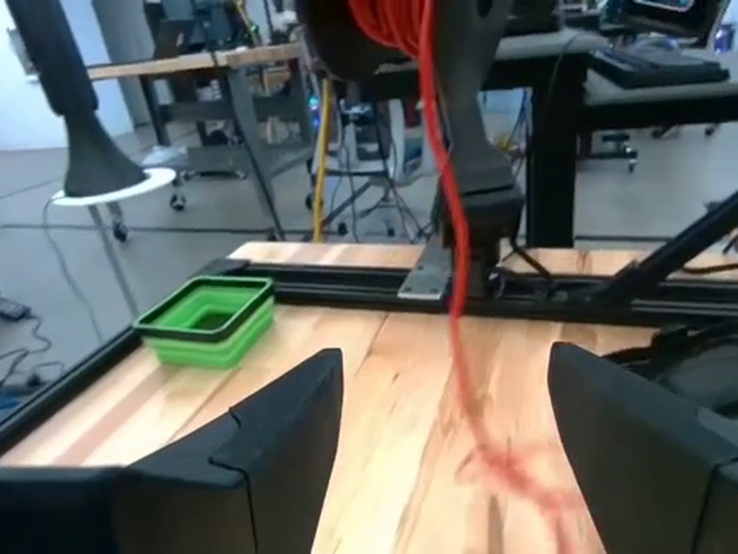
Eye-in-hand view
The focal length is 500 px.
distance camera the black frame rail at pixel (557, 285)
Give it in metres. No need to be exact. 0.55 metres.
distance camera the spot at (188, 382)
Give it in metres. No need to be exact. 0.52 metres.
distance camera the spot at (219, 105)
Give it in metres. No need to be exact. 3.21 metres.
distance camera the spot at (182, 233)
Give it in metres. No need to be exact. 3.15 metres.
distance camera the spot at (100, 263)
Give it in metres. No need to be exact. 2.89 metres.
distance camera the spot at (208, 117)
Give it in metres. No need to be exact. 3.23 metres.
